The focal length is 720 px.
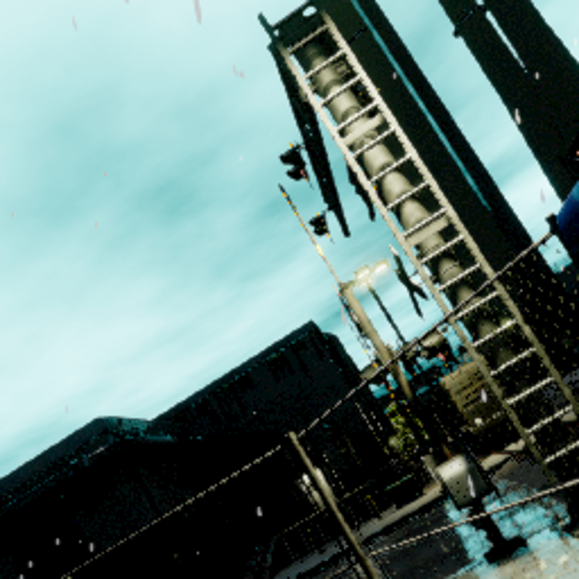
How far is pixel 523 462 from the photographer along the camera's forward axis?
921 inches

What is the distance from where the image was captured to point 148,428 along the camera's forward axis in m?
38.2

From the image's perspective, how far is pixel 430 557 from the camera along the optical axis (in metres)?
16.2

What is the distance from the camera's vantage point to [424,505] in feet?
86.8

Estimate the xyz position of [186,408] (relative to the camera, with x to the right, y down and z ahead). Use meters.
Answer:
(-9.28, 10.99, 63.43)

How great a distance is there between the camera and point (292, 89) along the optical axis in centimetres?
1294

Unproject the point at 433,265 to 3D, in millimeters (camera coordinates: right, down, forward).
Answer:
(2111, -236, 11095)

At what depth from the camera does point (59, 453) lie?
108 ft

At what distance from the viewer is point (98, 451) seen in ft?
106

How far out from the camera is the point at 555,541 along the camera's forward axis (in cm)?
1017

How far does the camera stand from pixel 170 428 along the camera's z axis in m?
42.1

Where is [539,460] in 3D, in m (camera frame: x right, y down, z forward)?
(3.46, 2.43, 9.88)
